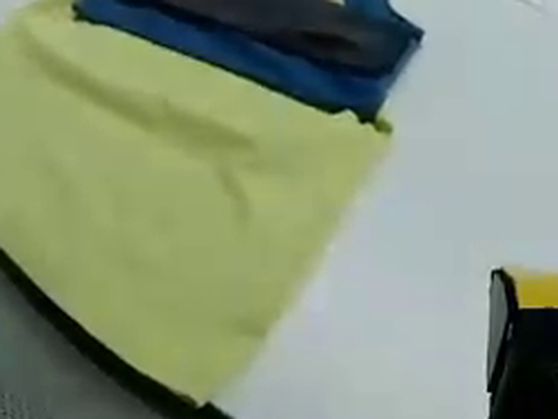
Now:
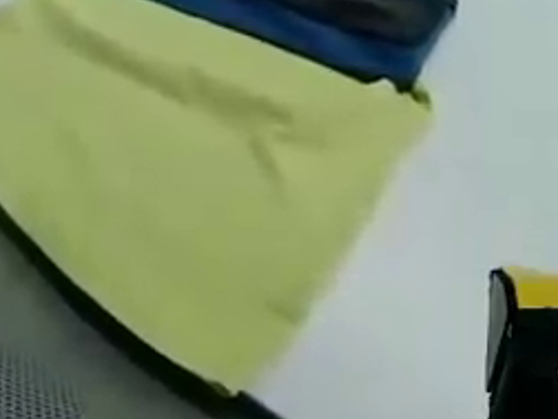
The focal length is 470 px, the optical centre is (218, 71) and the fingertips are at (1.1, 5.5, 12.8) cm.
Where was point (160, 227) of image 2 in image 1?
[133, 249]
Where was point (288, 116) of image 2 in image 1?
[255, 146]
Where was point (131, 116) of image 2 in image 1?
[106, 144]
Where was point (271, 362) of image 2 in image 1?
[237, 375]
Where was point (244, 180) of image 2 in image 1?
[212, 206]
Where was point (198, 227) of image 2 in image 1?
[168, 250]
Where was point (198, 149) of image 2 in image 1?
[168, 177]
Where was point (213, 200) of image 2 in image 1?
[183, 225]
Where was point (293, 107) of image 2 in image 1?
[259, 137]
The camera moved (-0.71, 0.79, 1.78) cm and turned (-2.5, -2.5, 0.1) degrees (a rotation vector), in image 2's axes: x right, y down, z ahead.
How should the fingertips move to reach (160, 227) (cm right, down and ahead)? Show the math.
In image 1: (133, 249)
Lens distortion: too large to triangulate
Depth by eye ≈ 26.0 cm
Right of the camera ≈ -3.3 cm
Down from the camera ≈ 9.0 cm
Offset = (right, down, depth) − fingertips = (-3.3, 9.0, 26.0) − (1.1, 5.5, 12.8) = (-4.4, 3.5, 13.2) cm
If I closed now, would that point be between the fingertips? no
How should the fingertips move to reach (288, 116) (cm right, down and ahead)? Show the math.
In image 1: (255, 146)
Lens distortion: too large to triangulate
Depth by eye ≈ 31.4 cm
Right of the camera = (x − centre x) × depth ÷ focal length = (288 − 218) × 31.4 ÷ 470 = 4.7 cm
Down from the camera = (y − centre y) × depth ÷ focal length = (116 − 71) × 31.4 ÷ 470 = 3.0 cm
Offset = (right, down, depth) − fingertips = (4.7, 3.0, 31.4) − (1.1, 5.5, 12.8) = (3.6, -2.5, 18.6) cm
If I closed now, would that point be between the fingertips? no
